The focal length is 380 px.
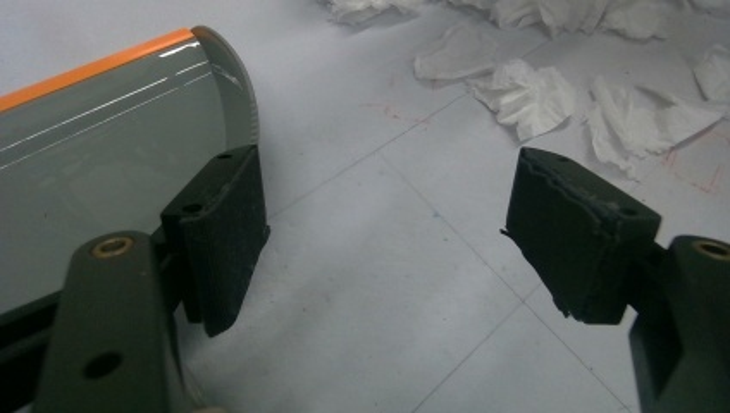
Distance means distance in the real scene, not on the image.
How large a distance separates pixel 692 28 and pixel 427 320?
0.264 metres

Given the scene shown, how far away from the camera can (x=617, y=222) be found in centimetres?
7.2

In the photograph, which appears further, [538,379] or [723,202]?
[723,202]

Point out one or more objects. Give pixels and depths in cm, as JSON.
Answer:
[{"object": "dustpan", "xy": [104, 147], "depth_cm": 17.0}]

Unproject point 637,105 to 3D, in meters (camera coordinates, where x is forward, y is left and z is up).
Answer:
(0.204, -0.150, 0.056)

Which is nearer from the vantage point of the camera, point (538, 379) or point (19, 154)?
point (538, 379)

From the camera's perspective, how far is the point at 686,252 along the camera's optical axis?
6.9cm

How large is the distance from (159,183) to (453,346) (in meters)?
0.142

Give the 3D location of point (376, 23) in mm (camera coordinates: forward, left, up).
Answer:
(223, -7, 110)

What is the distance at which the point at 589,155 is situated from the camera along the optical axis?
18.7cm

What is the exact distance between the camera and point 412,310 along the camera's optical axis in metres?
0.147

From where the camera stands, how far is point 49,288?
5.58 inches

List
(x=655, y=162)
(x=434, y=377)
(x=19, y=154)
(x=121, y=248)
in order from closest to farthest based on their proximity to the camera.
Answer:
1. (x=121, y=248)
2. (x=434, y=377)
3. (x=19, y=154)
4. (x=655, y=162)

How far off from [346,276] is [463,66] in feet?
0.451

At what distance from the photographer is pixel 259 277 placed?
0.149 meters

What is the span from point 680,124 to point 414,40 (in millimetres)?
150

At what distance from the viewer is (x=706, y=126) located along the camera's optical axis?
0.197 metres

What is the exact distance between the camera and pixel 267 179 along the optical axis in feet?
0.557
